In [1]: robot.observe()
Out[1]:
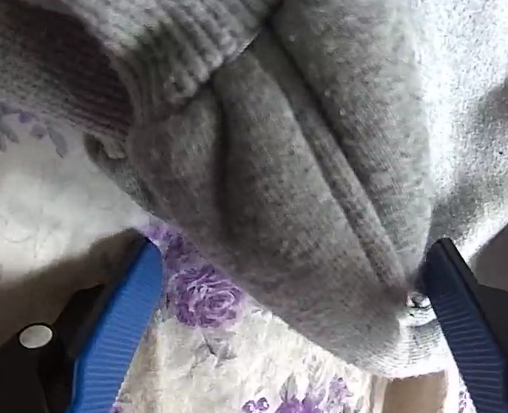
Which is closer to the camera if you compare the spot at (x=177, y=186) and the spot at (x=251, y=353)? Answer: the spot at (x=177, y=186)
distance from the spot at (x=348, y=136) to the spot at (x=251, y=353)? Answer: about 8.0 centimetres
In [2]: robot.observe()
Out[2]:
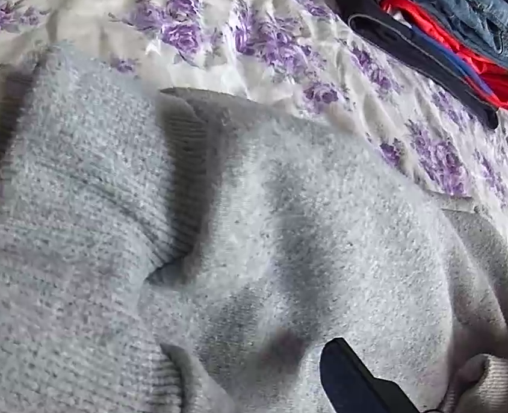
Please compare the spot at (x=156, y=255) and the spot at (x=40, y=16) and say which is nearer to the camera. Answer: the spot at (x=156, y=255)
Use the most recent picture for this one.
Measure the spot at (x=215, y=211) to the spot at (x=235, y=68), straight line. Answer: about 13.7 centimetres
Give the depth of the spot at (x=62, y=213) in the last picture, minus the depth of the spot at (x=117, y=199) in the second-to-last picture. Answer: -3.8 centimetres
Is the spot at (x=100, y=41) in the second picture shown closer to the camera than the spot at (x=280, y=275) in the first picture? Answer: no
